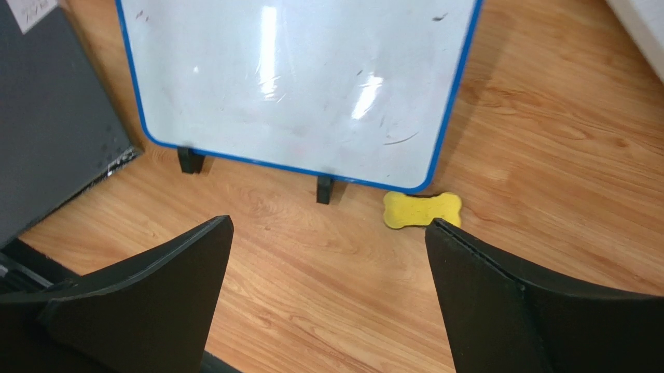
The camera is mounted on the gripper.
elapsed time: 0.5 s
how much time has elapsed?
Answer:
0.5 s
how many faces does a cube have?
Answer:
a cube has six faces.
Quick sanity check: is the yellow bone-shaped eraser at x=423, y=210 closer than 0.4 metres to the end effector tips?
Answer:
yes
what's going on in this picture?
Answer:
two dark gripper fingers reach over a wood-patterned surface with a blue-edged whiteboard and a yellow bone-shaped item near its edge.
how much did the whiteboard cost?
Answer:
i can't tell its price from a photo.
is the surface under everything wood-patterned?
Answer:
yes, it is
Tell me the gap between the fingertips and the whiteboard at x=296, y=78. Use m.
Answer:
0.154 metres
